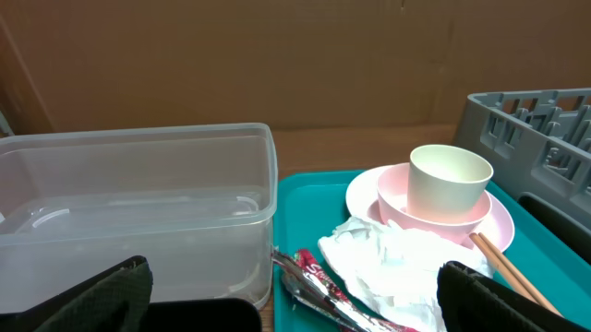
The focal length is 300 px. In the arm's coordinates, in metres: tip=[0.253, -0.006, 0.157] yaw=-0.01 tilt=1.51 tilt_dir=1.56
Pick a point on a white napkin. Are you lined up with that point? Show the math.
White napkin: at (386, 259)
Where the gripper would land, going straight down: below the image
Gap right in the image ≈ 0.079 m
Gap up in the image ≈ 0.120 m
Image right, in the arm's axes = (cos(yaw), sin(yaw)) = (cos(-0.01), sin(-0.01)) = (1.000, -0.010)
Image up, in the arm's axes = (-sin(yaw), cos(yaw)) = (0.010, 1.000)
Move = gap right × image right + gap up × image up = 0.079 × (1.000, -0.010) + 0.120 × (0.010, 1.000) = (0.080, 0.119) m
Target = tip + move = (0.253, -0.006) + (0.080, 0.119) = (0.333, 0.113) m
Length of the move = √(0.080² + 0.119²) = 0.143 m
Lined up (within 0.02 m)? 0.143 ≥ 0.02, so no
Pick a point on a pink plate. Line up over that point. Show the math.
Pink plate: at (497, 227)
Where the gripper would land, going straight down: below the image
Gap right in the image ≈ 0.226 m
Gap up in the image ≈ 0.191 m
Image right, in the arm's axes = (cos(yaw), sin(yaw)) = (cos(-0.01), sin(-0.01)) = (1.000, -0.010)
Image up, in the arm's axes = (-sin(yaw), cos(yaw)) = (0.010, 1.000)
Move = gap right × image right + gap up × image up = 0.226 × (1.000, -0.010) + 0.191 × (0.010, 1.000) = (0.228, 0.189) m
Target = tip + move = (0.253, -0.006) + (0.228, 0.189) = (0.481, 0.183) m
Length of the move = √(0.228² + 0.189²) = 0.296 m
Lined up already (within 0.02 m)? 0.296 ≥ 0.02, so no
